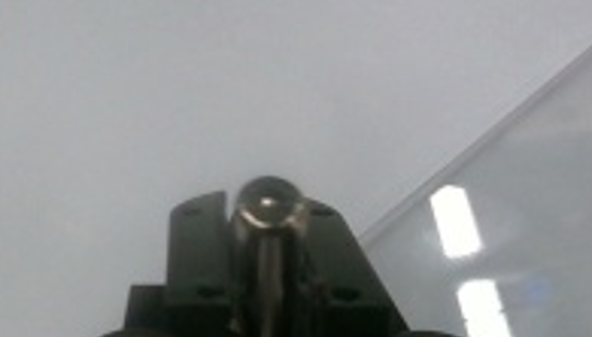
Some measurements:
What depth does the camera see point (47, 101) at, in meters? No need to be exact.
0.16 meters.
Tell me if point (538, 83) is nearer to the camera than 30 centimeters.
Yes.
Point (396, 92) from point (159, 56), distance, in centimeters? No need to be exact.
6 centimeters.
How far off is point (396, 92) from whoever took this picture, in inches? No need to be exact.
7 inches.
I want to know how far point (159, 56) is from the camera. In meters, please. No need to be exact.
0.17 meters.
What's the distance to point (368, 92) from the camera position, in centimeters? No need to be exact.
16 centimeters.
